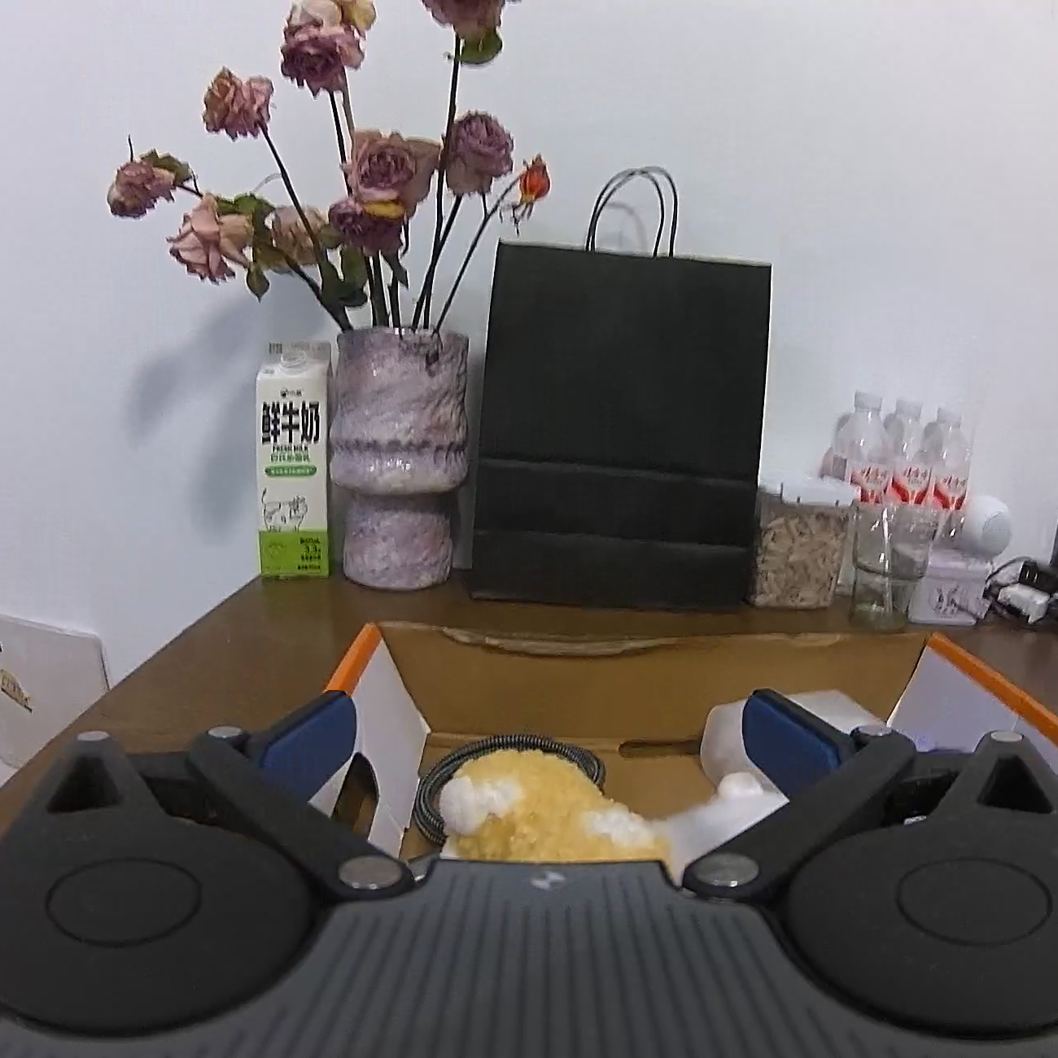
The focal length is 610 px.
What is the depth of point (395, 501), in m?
0.545
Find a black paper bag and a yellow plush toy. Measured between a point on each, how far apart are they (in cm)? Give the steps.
Black paper bag: at (621, 424), depth ≈ 52.9 cm
Yellow plush toy: at (548, 802), depth ≈ 17.0 cm
Gap in the image plane ≈ 19.4 cm
Depth gap = 52.9 - 17.0 = 35.9 cm
Straight-line distance = √(gap in the image plane² + depth gap²) = √(19.4² + 35.9²) = 40.8 cm
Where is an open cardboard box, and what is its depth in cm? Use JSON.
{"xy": [637, 660], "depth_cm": 31.4}
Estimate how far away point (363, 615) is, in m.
0.500
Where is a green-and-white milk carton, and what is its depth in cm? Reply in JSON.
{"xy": [293, 465], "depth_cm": 55.0}
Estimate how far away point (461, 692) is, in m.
0.313
